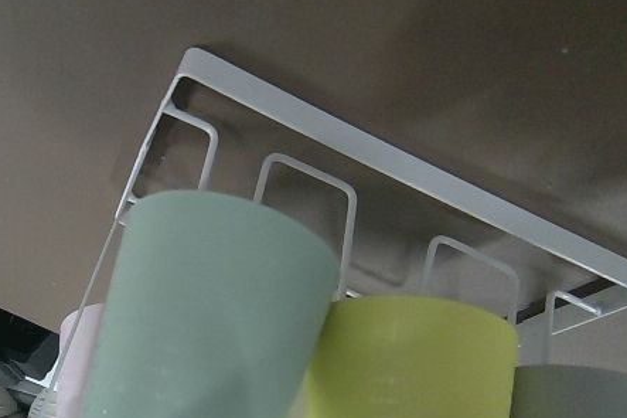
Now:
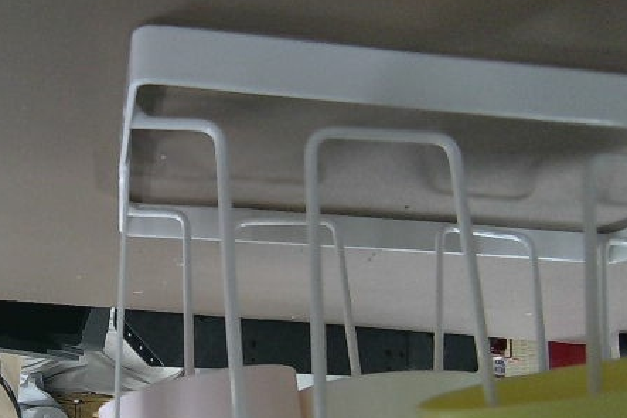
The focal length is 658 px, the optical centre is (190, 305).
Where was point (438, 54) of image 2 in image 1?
[356, 119]
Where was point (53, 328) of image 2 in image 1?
[10, 341]
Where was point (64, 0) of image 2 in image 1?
[149, 11]
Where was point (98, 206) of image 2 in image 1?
[104, 198]
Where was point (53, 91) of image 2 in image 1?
[115, 78]
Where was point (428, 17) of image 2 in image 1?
[352, 89]
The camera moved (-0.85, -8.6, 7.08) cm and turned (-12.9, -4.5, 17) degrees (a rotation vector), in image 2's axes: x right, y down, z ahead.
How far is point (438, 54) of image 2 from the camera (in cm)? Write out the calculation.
Match in image 1: (356, 119)
Lens distortion: small
With the camera's turn undone = (356, 119) rotated by (12.9, 4.5, -17) degrees = (339, -115)
Parallax in y = -115 - 54 = -169 px
Pixels from centre = -115 - 305 = -420 px
Depth = (focal length × move down - pixels from centre × move ahead) / parallax = (658 × (-8.6) - (-420) × 7.08) / (-169) = (-5658.8 - (-2973.6)) / (-169) = -2685.2 / (-169) = 15.9 cm
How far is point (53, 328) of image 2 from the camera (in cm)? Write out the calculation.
Match in image 1: (10, 341)
Lens distortion: small
With the camera's turn undone = (10, 341) rotated by (12.9, 4.5, -17) degrees = (60, 238)
Parallax in y = 238 - 328 = -90 px
Pixels from centre = 238 - 305 = -67 px
Depth = (focal length × move down - pixels from centre × move ahead) / parallax = (658 × (-8.6) - (-67) × 7.08) / (-90) = (-5658.8 - (-474.36)) / (-90) = -5184.44 / (-90) = 57.6 cm
